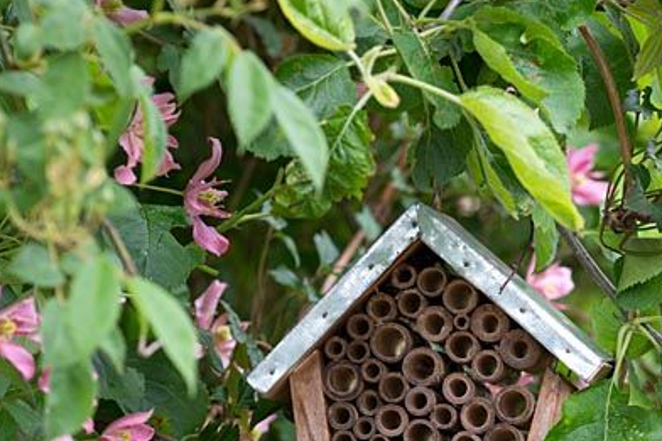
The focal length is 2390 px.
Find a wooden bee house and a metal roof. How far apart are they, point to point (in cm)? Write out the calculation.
Wooden bee house: pixel (426, 438), depth ≈ 125.7 cm
Metal roof: pixel (458, 261), depth ≈ 123.2 cm
Difference in the image plane ≈ 9.3 cm
Depth difference = 125.7 − 123.2 = 2.5 cm
Total distance = √(difference in the image plane² + depth difference²) = √(9.3² + 2.5²) = 9.6 cm
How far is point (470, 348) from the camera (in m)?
1.25
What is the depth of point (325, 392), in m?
1.27
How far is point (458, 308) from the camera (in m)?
1.25
